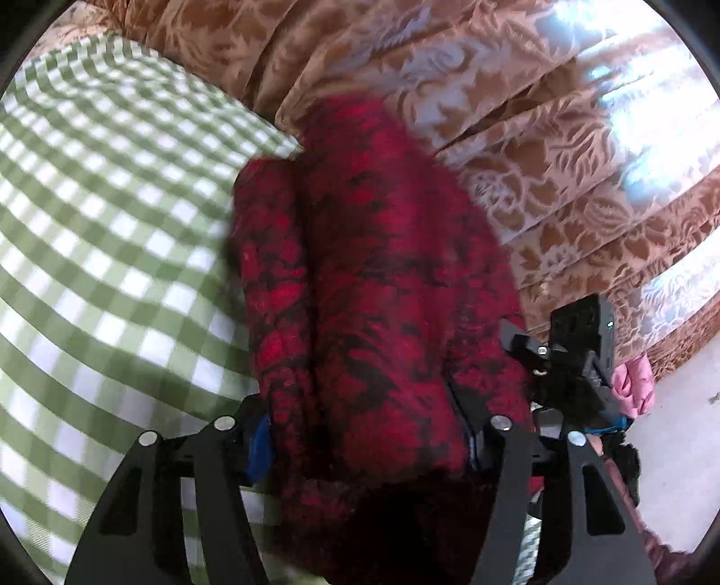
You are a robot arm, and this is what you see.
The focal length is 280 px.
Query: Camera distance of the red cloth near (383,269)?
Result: 8.9 cm.
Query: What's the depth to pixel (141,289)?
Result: 10.9 cm.
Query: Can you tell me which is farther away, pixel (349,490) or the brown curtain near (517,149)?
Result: The brown curtain near (517,149).
